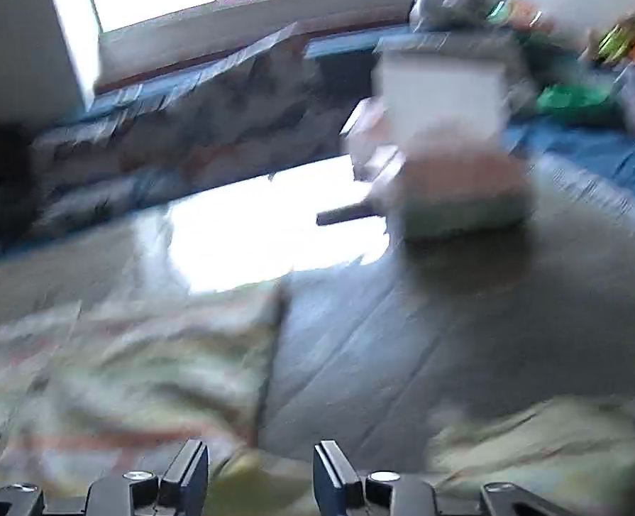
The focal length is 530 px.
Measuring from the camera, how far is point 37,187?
1.832 metres

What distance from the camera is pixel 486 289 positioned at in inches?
13.78

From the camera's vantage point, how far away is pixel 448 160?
0.411 m

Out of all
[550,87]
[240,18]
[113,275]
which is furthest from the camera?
[240,18]

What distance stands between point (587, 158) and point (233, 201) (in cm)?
121.4

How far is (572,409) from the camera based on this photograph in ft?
0.755

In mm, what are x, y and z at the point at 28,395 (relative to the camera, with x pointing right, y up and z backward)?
(-205, -94, -325)

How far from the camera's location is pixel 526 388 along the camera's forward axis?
25.9 cm

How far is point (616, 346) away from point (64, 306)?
44.4cm

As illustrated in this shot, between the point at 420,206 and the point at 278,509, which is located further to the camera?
the point at 420,206

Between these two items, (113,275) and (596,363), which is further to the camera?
(113,275)

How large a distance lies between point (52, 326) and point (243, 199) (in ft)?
0.879

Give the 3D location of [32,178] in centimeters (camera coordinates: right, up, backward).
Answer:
(-108.9, 33.9, -182.3)

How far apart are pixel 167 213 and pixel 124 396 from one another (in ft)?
1.149

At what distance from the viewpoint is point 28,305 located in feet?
1.525

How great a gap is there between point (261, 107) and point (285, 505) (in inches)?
72.05

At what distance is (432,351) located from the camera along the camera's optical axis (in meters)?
0.300

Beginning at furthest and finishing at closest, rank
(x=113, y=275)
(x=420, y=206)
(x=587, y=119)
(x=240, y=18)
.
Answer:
(x=240, y=18) → (x=587, y=119) → (x=113, y=275) → (x=420, y=206)

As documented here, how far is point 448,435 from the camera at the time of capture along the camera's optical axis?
0.791 feet

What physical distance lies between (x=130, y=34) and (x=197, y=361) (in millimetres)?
2613

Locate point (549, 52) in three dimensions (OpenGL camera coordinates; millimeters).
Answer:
(1028, 924, -2039)

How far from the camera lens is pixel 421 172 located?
0.410m

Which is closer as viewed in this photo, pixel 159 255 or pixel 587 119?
pixel 159 255
